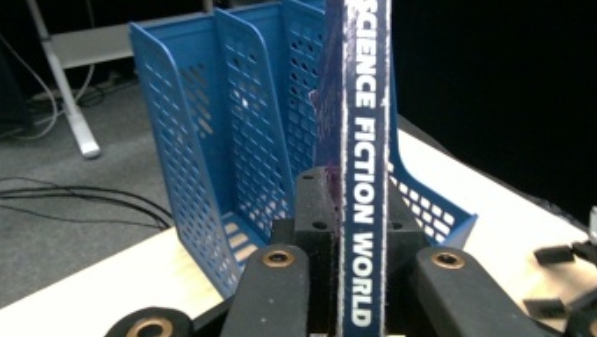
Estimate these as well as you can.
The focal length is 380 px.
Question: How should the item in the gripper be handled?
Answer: Grip it gently but firmly so that its worn edges aren't damaged further.

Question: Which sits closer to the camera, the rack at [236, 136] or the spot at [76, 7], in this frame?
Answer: the rack at [236, 136]

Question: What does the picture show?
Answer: A black gripper holds a thin volume with "Science Fiction World" on its spine in front of a blue perforated plastic organizer on a pale tabletop.

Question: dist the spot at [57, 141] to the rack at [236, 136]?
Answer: roughly 1.56 metres

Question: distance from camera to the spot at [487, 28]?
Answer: roughly 1.21 metres

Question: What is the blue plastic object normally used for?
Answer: Holding magazines, books or files upright

